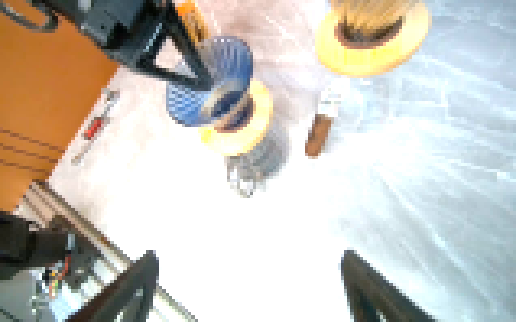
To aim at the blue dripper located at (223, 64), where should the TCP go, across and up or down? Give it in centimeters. 3.0 cm to the left, then 8.2 cm up.
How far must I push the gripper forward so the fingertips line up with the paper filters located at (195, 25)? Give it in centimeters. Around 37.4 cm.
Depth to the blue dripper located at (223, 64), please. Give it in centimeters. Around 20.5 cm.
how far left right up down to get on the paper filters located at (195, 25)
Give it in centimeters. 10.7 cm to the left, then 14.3 cm up.
